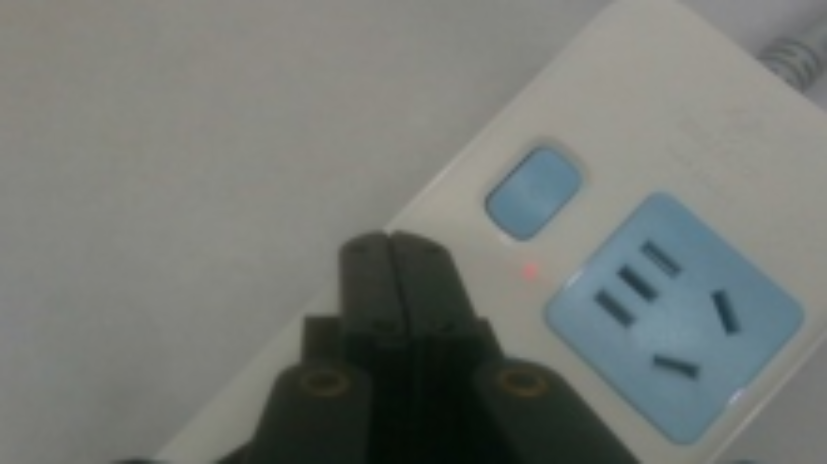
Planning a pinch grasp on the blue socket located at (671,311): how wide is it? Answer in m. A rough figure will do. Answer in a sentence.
That'd be about 0.03 metres.

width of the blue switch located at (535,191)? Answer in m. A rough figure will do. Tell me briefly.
0.01 metres or so.

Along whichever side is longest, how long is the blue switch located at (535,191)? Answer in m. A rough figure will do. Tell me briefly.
Estimated 0.02 metres.

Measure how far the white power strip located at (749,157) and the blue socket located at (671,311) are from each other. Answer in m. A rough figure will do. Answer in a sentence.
That's roughly 0.03 metres.

